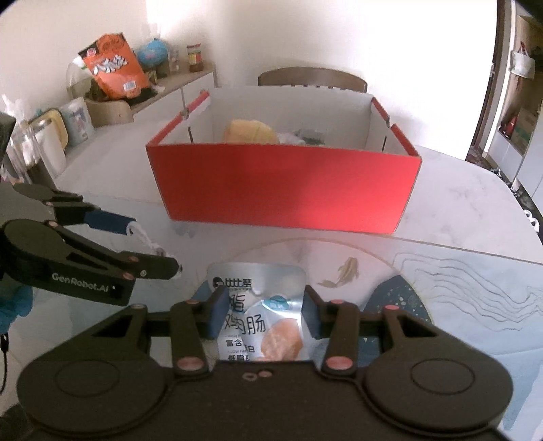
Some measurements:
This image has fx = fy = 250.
Which is at a greater distance from the camera, point (179, 334) or point (344, 253)? Tell me briefly.
Point (344, 253), by depth.
i need the depth for point (201, 147)
Answer in a sentence.
It's roughly 22.4 cm from the lens.
Where along the depth axis is point (181, 36), counting from the camera? Answer in a sentence.
Its depth is about 89.3 cm.
Of point (83, 129) and point (163, 295), which is a longer way from the camera? Tell me briefly.
Point (83, 129), I'd say.
Tell me how far it is between point (83, 129) and point (179, 334). Tell me briefly.
Estimated: 76.3 cm.
20 cm: is point (114, 283) farther than that from the camera? Answer yes or no.
no
